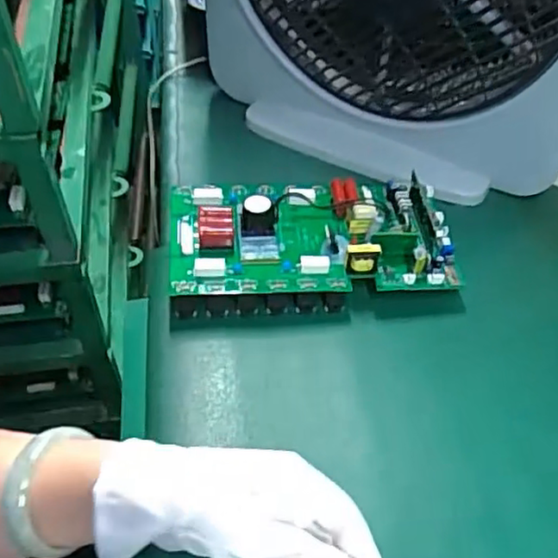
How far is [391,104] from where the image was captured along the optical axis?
59.9cm

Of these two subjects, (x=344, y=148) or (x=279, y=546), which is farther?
(x=344, y=148)

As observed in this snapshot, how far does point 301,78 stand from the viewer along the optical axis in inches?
24.80

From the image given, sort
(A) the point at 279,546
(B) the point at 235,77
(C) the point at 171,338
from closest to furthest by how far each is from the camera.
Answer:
(A) the point at 279,546
(C) the point at 171,338
(B) the point at 235,77

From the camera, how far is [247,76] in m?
0.661

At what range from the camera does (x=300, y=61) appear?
0.615 metres

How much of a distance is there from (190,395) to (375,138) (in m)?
0.321

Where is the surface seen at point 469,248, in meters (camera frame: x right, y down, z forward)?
(0.172, -0.026, 0.553)

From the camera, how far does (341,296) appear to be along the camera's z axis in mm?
497

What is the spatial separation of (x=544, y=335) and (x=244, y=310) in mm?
242

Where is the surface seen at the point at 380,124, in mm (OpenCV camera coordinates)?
(101, -149, 614)

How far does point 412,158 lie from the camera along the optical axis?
60.2 cm

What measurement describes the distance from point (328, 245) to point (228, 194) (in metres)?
0.098

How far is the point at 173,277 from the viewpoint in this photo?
1.565ft

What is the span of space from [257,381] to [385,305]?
0.422 ft

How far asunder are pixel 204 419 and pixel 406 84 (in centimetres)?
34.9

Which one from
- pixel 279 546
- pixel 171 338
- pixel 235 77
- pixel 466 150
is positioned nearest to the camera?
pixel 279 546

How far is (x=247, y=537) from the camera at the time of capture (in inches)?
11.73

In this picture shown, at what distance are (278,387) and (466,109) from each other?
309mm

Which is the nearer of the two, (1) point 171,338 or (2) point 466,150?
(1) point 171,338

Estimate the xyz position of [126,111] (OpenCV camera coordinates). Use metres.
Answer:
(-0.223, -0.248, 0.985)

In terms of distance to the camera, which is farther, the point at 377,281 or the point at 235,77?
the point at 235,77

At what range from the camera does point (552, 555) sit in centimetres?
37.6
